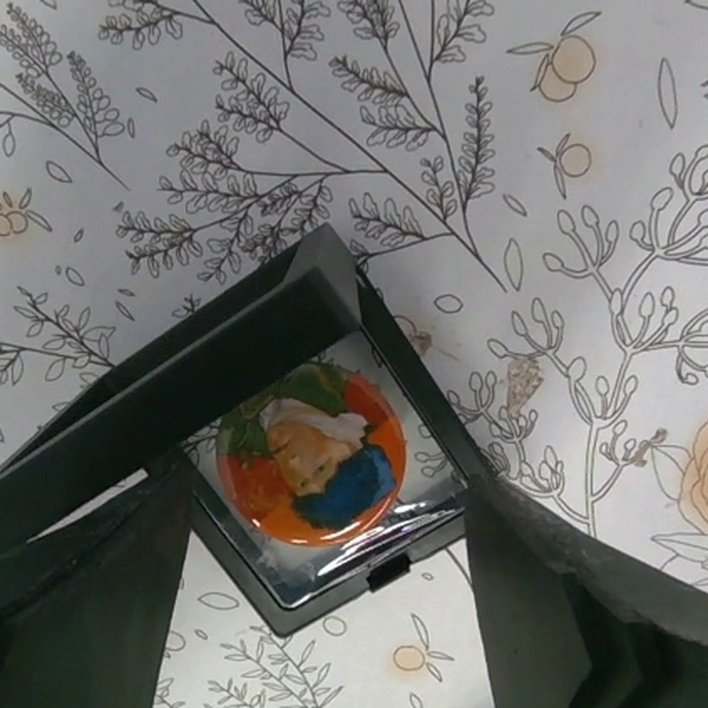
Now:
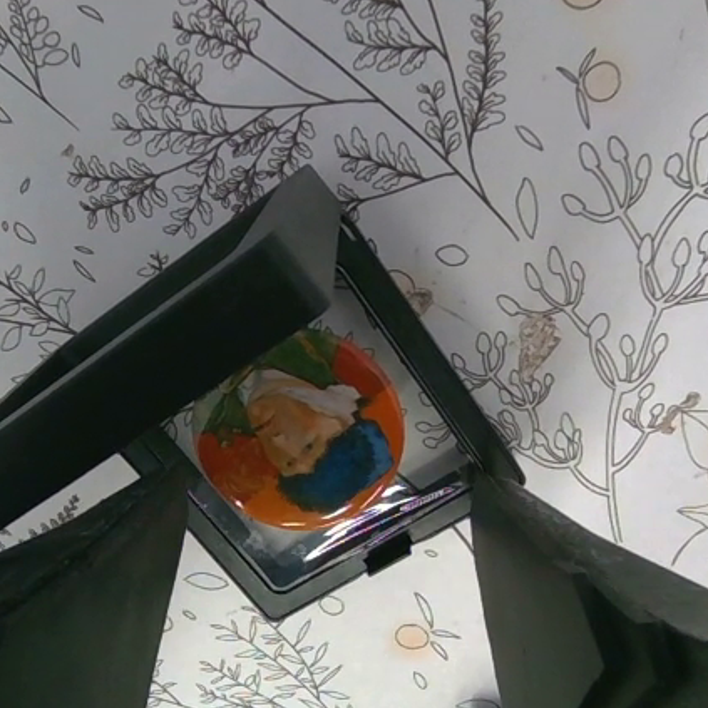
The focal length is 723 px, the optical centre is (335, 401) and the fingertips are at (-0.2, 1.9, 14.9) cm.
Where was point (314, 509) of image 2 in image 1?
[323, 527]
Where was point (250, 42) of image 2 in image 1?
[280, 121]
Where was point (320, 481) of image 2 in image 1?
[330, 500]
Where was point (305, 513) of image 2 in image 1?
[315, 530]
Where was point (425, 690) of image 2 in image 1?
out of view
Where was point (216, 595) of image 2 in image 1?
[228, 614]
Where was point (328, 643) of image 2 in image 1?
[331, 664]
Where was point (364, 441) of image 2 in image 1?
[369, 464]
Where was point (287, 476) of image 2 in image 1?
[300, 495]
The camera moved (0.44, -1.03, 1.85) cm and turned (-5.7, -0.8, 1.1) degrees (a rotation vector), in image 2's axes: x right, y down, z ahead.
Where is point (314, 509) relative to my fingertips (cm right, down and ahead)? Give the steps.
Match in image 1: (323, 527)
Lens distortion: small
Corrected for the turn = (323, 527) rotated by (5.7, 0.8, -1.1) degrees = (335, 454)
Parallax in y = 454 - 509 = -55 px
Pixels from centre = 454 - 401 = 53 px
Depth = (focal length * move down - pixels from centre * move ahead) / parallax = (723 * (-1.03) - 53 * 1.85) / (-55) = (-744.69 - 98.05) / (-55) = -842.74 / (-55) = 15.3 cm
Right of the camera = (x - centre x) * depth / focal length = (314 - 335) * 15.3 / 723 = -0.4 cm
Down from the camera = (y - centre y) * depth / focal length = (509 - 401) * 15.3 / 723 = 2.3 cm
Offset = (right, down, depth) - fingertips = (-0.4, 2.3, 15.3) - (-0.2, 1.9, 14.9) = (-0.2, 0.4, 0.4) cm
Between the fingers? yes
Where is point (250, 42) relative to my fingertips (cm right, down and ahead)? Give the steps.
Match in image 1: (280, 121)
Lens distortion: small
Corrected for the turn = (280, 121) rotated by (5.7, 0.8, -1.1) degrees = (282, 36)
Parallax in x = 282 - 250 = 32 px
Pixels from centre = 282 - 335 = -53 px
Depth = (focal length * move right - pixels from centre * move ahead) / parallax = (723 * 0.44 - (-53) * 1.85) / 32 = (318.12 - (-98.05)) / 32 = 416.17 / 32 = 13.0 cm
Right of the camera = (x - centre x) * depth / focal length = (250 - 335) * 13.0 / 723 = -1.5 cm
Down from the camera = (y - centre y) * depth / focal length = (42 - 401) * 13.0 / 723 = -6.5 cm
Offset = (right, down, depth) - fingertips = (-1.5, -6.5, 13.0) - (-0.2, 1.9, 14.9) = (-1.3, -8.4, -1.9) cm
Between the fingers? no
